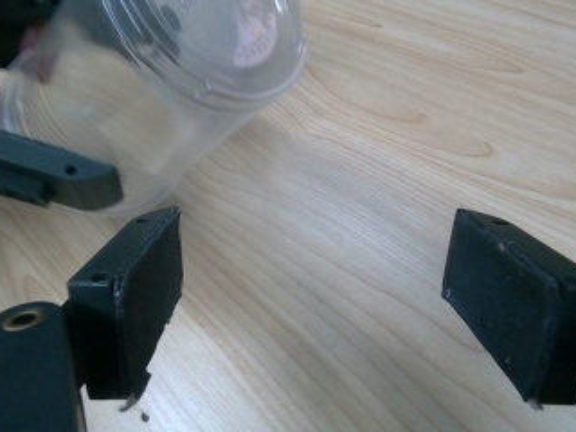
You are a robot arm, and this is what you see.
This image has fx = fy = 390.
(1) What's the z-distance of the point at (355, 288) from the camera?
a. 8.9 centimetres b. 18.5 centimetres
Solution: b
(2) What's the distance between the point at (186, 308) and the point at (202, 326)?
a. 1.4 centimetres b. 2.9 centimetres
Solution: a
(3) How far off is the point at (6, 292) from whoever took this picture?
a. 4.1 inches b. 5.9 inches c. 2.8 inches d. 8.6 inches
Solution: d
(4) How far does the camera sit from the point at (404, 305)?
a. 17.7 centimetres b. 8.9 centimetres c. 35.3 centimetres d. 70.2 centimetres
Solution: a
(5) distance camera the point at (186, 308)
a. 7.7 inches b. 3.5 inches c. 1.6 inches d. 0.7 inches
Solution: a
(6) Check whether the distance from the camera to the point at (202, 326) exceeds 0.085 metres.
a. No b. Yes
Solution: b
